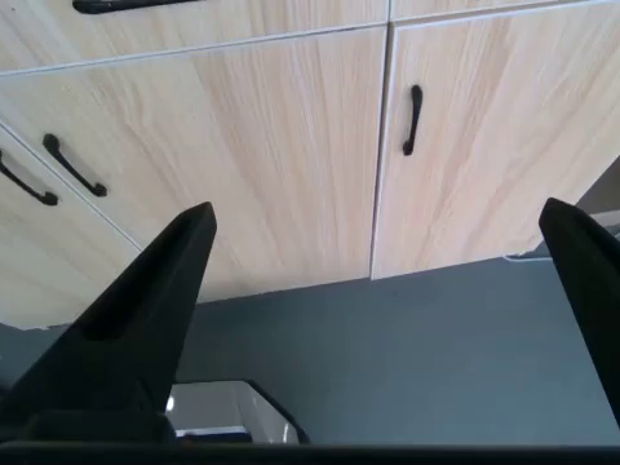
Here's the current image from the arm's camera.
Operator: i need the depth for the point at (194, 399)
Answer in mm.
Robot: 917 millimetres
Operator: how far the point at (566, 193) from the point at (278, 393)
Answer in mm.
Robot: 759 millimetres
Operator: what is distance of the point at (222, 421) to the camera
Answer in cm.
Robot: 88.4 centimetres
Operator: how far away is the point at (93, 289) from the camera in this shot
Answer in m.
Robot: 0.927 metres
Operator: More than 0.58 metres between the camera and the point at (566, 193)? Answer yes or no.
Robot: yes
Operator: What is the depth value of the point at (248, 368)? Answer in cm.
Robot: 101.3 centimetres
